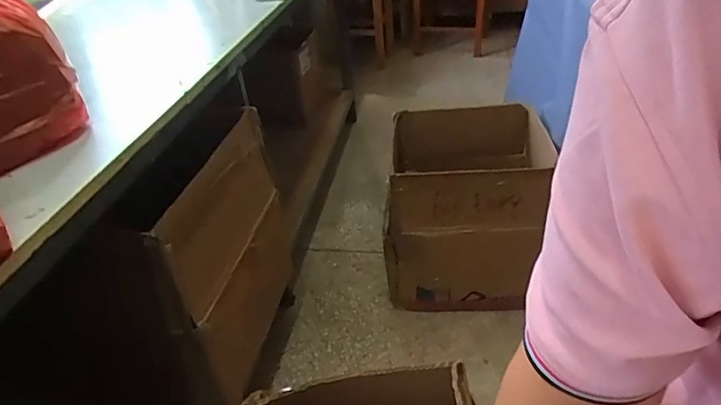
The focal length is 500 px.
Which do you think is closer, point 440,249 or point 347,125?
point 440,249

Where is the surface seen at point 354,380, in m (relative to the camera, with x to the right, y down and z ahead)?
(-0.007, 0.229, 0.647)

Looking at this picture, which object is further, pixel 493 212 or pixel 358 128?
pixel 358 128

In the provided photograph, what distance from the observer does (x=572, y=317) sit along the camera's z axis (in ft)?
0.809

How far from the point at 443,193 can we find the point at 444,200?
0.021 meters

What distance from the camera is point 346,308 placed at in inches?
55.32

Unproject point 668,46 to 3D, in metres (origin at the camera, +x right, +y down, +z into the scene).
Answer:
(0.105, -0.053, 0.171)

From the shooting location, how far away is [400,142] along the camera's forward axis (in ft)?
4.354

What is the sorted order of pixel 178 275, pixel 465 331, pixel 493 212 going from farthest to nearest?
pixel 465 331, pixel 493 212, pixel 178 275

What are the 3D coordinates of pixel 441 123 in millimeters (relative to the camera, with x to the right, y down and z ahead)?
(216, -211, 1341)

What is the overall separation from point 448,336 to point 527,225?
13.96 inches

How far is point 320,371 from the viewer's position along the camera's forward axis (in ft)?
4.080

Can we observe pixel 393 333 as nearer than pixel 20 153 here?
No

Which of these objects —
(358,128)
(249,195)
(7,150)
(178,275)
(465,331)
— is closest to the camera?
(7,150)

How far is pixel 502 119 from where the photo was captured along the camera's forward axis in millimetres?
1358

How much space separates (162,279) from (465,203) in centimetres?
67.7

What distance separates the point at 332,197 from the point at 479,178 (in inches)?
35.34

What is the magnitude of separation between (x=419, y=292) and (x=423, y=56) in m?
1.870

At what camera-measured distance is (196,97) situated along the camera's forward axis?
833mm

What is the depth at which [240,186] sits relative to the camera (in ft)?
3.104

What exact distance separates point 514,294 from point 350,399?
0.775m

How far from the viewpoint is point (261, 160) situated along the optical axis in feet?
3.457

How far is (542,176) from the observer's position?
112.5 cm
